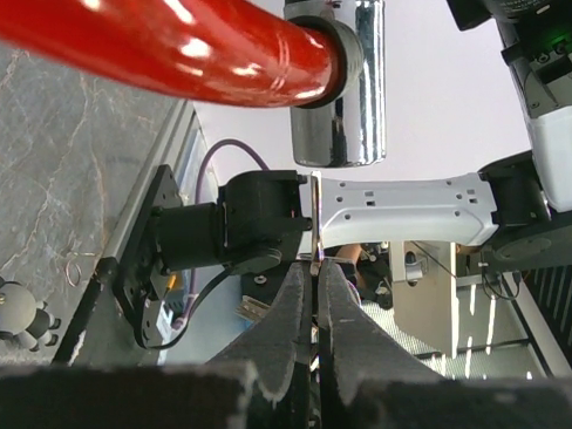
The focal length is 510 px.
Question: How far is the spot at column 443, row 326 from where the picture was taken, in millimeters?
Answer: 1126 millimeters

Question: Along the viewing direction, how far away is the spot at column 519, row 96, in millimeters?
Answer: 322 millimeters

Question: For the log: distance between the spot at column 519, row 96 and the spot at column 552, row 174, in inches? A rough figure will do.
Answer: 4 inches

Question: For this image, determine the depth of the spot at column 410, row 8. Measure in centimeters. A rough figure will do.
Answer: 67 centimeters

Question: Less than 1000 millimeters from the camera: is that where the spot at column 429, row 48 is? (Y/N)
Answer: Y

